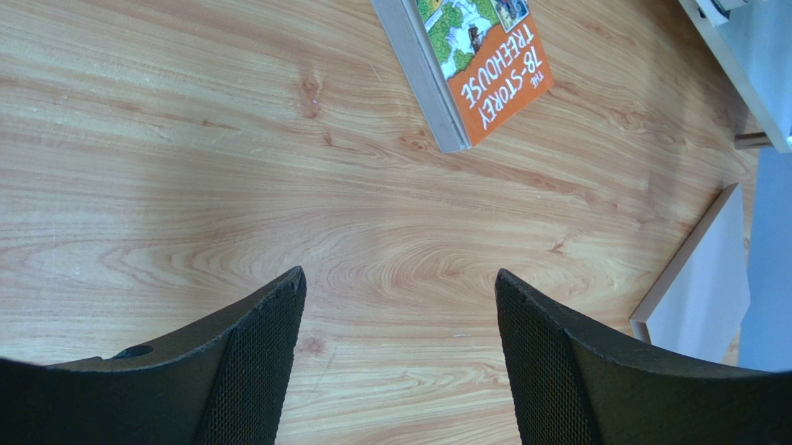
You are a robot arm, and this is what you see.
Relative to the TCP, is the book at [466, 44] off to the right? Yes or no?
Answer:
Yes.
What distance along the pointing axis separates the jaws from the book at [466, 44] in mm?
Answer:
210mm.
